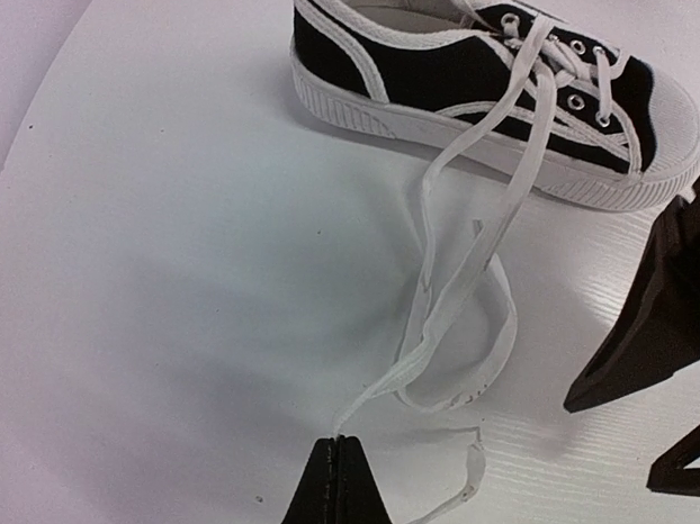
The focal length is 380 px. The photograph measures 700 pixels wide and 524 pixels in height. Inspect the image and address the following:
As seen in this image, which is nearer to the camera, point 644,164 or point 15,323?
point 644,164

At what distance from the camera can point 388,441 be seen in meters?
0.185

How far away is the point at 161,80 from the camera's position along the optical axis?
24.7cm

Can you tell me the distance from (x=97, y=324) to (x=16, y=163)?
0.212m

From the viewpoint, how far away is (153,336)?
0.705 feet

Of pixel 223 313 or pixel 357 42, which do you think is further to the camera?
pixel 223 313

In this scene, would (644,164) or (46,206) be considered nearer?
(644,164)

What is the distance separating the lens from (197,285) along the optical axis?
0.215m

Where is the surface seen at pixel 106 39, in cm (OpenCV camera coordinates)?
(-23.2, -21.3, 27.2)

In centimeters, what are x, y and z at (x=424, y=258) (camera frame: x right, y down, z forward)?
(3.9, -0.2, 19.7)

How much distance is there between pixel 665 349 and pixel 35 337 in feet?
1.221

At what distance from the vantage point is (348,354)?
0.643ft

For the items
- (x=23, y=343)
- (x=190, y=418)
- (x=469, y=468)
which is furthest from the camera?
(x=23, y=343)

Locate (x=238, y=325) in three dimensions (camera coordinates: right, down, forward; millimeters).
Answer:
(-63, 36, 207)

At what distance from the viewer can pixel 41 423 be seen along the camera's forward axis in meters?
0.221

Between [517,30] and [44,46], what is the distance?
0.448 meters

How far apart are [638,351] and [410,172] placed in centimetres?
15.1

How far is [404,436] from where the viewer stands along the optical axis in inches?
7.27

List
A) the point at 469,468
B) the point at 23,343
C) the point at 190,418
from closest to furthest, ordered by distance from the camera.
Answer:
1. the point at 469,468
2. the point at 190,418
3. the point at 23,343

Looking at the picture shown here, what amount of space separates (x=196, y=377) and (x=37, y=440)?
0.612 feet

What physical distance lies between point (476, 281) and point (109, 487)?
11.07 inches

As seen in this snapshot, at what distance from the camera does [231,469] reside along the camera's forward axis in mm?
195

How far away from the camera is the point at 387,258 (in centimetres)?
20.0
